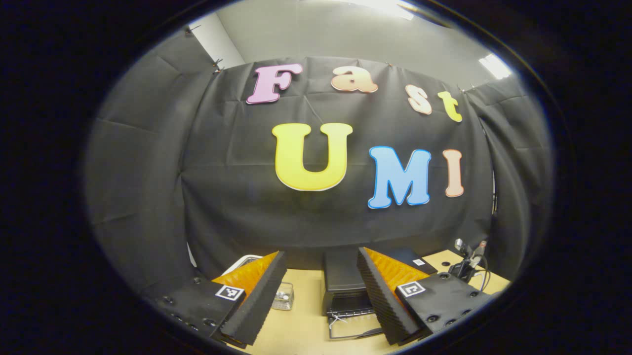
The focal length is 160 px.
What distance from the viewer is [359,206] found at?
64.7cm

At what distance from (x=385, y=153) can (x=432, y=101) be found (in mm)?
616

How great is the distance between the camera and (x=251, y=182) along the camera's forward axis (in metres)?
0.628

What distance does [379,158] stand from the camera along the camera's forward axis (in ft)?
2.168

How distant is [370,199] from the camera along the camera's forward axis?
65.1 cm

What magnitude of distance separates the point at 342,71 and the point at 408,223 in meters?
0.997

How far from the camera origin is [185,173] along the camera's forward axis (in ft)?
1.917

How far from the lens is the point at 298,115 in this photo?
672 mm

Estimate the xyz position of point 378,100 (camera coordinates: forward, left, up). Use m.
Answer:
(0.674, -0.325, 0.474)

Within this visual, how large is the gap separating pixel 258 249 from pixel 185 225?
0.423 meters

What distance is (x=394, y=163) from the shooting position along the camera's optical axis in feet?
2.172

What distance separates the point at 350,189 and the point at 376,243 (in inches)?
12.33

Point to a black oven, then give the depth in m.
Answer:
(342, 284), 0.324 m

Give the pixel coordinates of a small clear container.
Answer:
[283, 296]

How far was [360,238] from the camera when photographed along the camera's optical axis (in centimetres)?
63.4

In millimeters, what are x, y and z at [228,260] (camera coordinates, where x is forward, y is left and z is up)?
(637, 460, -475)
